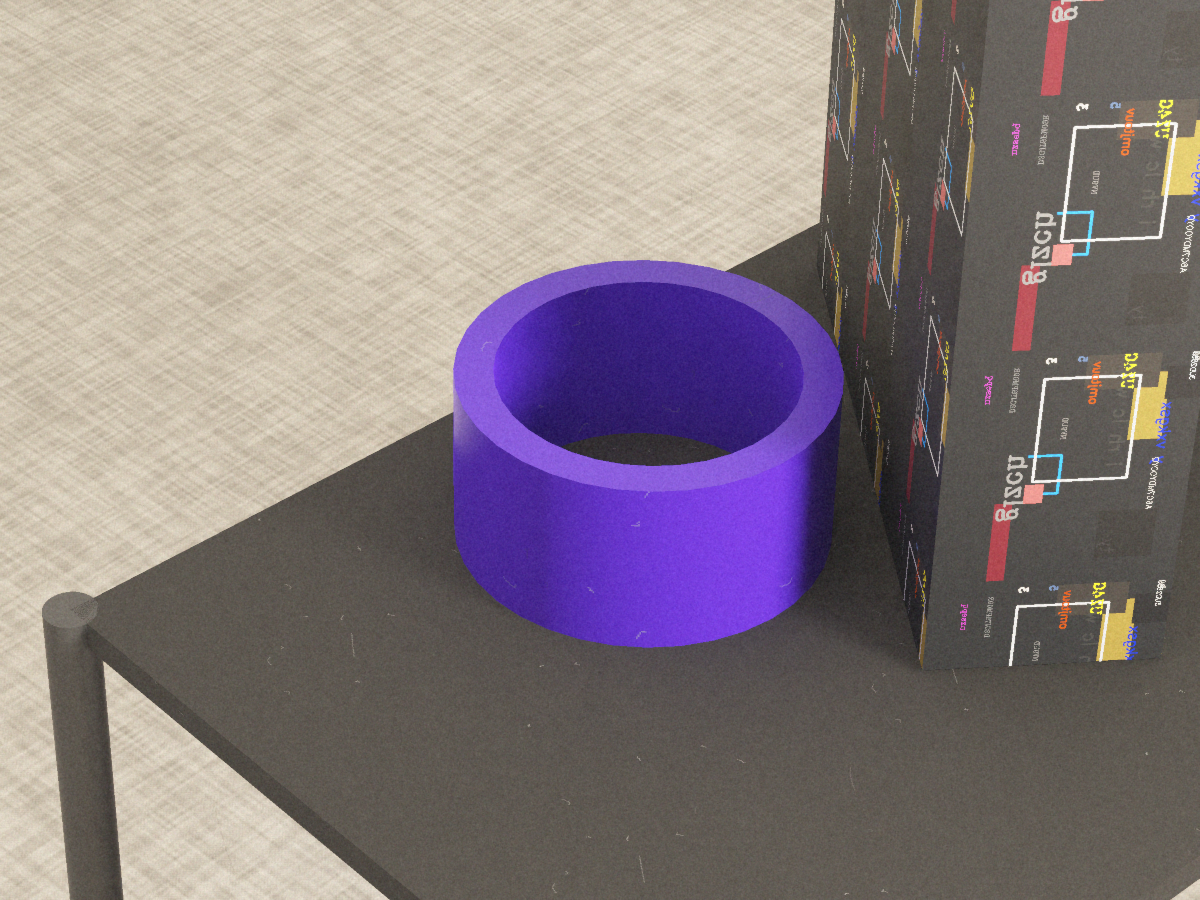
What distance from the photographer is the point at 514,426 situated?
0.851 m

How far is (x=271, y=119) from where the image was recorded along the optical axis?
1629mm

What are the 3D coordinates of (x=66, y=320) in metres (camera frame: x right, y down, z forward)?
(-0.225, -0.055, 1.501)

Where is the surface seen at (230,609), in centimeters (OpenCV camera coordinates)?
(-9.0, 3.9, 87.0)

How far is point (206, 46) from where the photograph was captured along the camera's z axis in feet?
5.508

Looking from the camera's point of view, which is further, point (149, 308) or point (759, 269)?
point (149, 308)

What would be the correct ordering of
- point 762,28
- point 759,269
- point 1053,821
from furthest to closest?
point 762,28 > point 759,269 > point 1053,821

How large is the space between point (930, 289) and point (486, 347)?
11.8 centimetres

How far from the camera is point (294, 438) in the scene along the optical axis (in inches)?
56.67

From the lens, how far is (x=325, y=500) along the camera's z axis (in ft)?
2.967

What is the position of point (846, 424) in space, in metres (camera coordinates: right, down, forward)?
(0.065, -0.007, 0.934)

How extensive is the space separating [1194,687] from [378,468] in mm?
215

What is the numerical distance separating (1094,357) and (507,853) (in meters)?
0.173

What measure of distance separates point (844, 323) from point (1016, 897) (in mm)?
203

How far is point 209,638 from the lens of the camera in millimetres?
861

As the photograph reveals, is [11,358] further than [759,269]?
Yes

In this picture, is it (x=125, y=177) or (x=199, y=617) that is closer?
(x=199, y=617)

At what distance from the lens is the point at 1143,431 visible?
818mm

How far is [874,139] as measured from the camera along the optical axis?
2.914 feet

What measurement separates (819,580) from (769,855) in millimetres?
99

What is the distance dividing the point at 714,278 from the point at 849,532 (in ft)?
0.239

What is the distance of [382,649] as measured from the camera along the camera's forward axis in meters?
0.859

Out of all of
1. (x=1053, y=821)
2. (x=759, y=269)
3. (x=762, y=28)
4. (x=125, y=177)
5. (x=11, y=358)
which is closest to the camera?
(x=1053, y=821)
